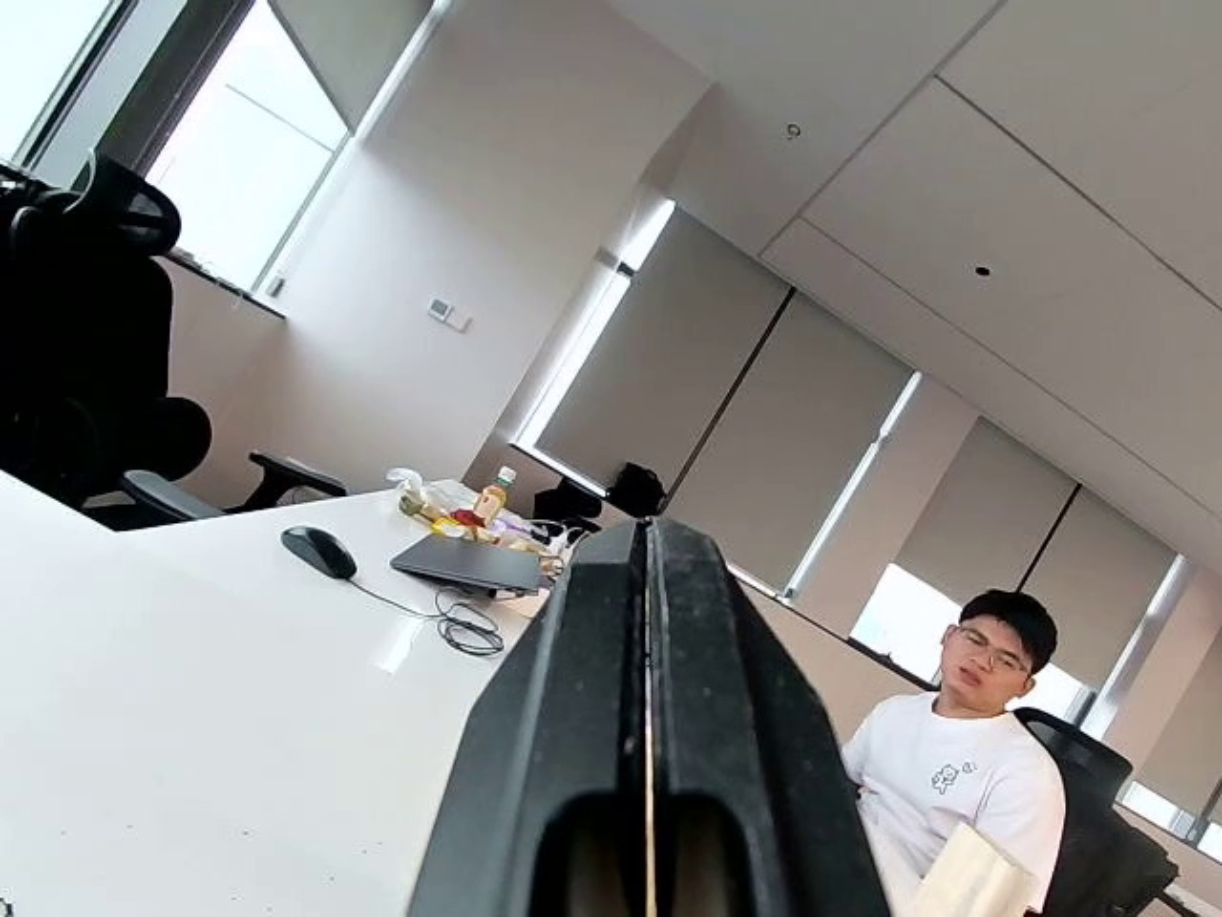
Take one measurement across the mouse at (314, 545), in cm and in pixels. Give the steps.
True size ≈ 9.5 cm
Edges: (291, 530), (354, 572)
Size in the image = √((354 − 291)² + (572 − 530)²) = 76 px
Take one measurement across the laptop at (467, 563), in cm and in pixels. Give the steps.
True size ≈ 23.5 cm
Edges: (404, 552), (541, 577)
Size in the image = √((541 − 404)² + (577 − 552)²) = 139 px
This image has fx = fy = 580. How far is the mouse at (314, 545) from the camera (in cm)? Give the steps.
Distance from the camera = focal length × true size / size in the image = 580 × 9.5 / 76 = 72.5 cm
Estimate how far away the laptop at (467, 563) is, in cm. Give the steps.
Distance from the camera = focal length × true size / size in the image = 580 × 23.5 / 139 = 98.1 cm
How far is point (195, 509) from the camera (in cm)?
97.6
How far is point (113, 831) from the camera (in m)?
0.291
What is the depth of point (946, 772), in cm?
120.7
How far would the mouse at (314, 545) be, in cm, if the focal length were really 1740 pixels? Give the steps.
Distance from the camera = focal length × true size / size in the image = 1740 × 9.5 / 76 = 217.5 cm
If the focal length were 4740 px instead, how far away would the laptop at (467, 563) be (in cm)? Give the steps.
Distance from the camera = focal length × true size / size in the image = 4740 × 23.5 / 139 = 801.4 cm
